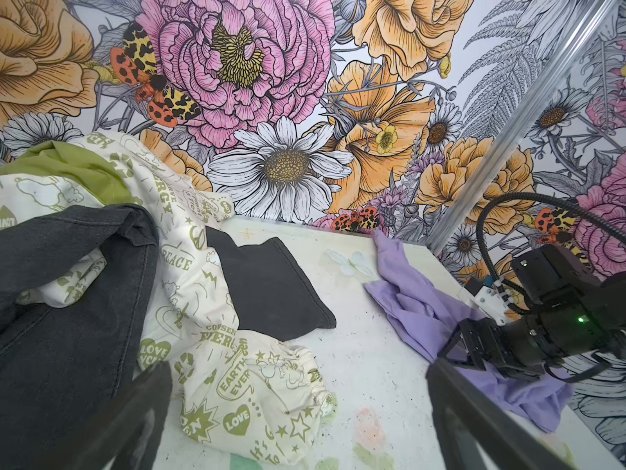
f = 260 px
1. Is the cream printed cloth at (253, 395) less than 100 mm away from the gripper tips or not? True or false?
false
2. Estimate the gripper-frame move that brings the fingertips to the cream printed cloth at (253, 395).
52 mm to the left, 213 mm down, 130 mm forward
